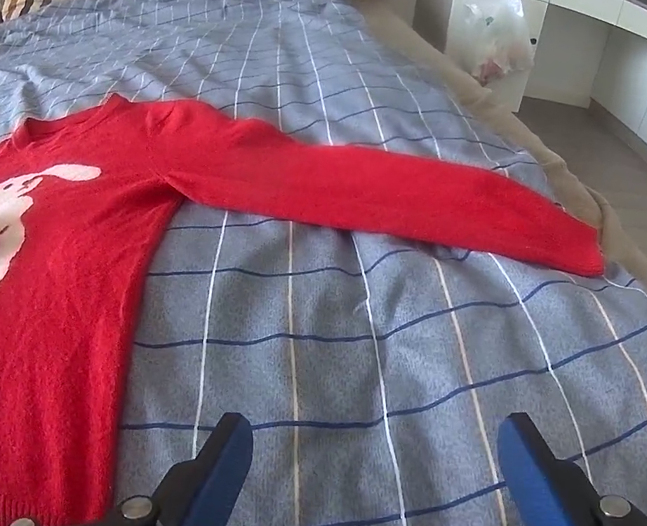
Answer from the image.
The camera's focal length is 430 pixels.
Q1. distance camera pixel (580, 29)
Report lengths in inches. No need to be exact. Leave out the unit.
A1. 70

Q2. Tell me if pixel (345, 152) is nearer to the camera than 7 inches. Return a boolean.
A2. false

Q3. What depth would a depth sensor at the camera report for pixel (375, 399)? Report lengths in inches. No need to be exact. Leave out the unit.
A3. 8

Q4. Guess how far pixel (351, 281) is from the lens. Report lengths in inches. No need to be exact. Leave out the unit.
A4. 11

